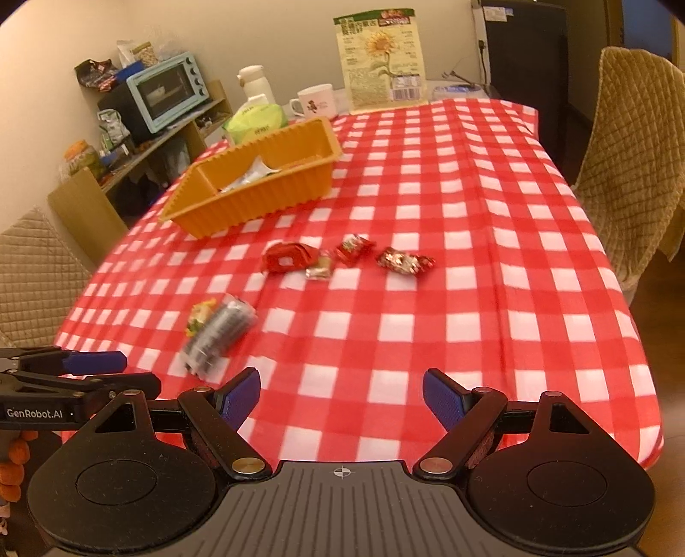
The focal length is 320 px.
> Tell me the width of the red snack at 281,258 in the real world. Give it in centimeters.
Around 3.0 centimeters across.
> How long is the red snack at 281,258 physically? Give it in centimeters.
I'd say 5.9 centimeters.
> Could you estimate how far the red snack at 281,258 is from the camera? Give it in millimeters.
333 millimeters, roughly.
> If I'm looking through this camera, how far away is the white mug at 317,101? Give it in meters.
Depth: 0.633 meters.
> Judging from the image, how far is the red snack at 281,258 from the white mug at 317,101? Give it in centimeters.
The distance is about 50.4 centimeters.
